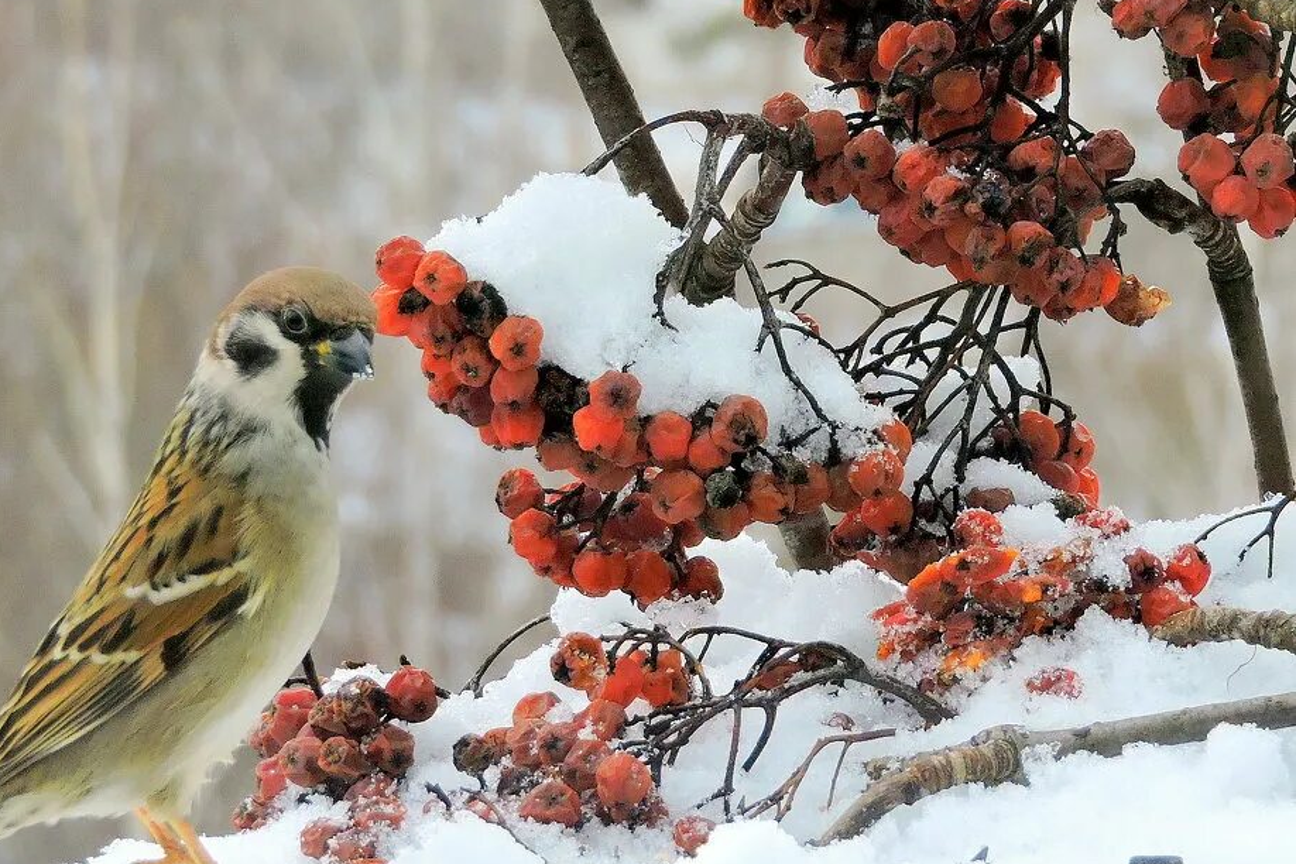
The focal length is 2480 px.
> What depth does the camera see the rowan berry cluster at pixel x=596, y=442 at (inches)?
approximately 13.3 inches
